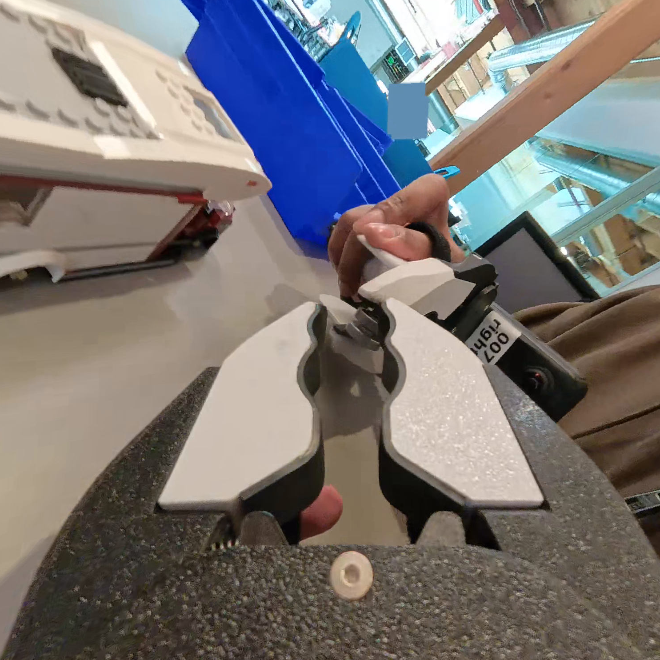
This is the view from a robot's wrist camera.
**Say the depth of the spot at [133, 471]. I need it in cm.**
I'd estimate 7.0 centimetres.

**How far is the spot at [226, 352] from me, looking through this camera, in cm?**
The depth is 21.8 centimetres.

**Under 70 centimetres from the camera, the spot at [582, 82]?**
no

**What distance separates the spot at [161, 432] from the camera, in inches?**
The spot at [161, 432] sits about 3.1 inches away.

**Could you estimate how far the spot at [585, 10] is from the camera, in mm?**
Depth: 3778 millimetres.

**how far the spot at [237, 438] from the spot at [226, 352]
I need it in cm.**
Approximately 14.8 centimetres.

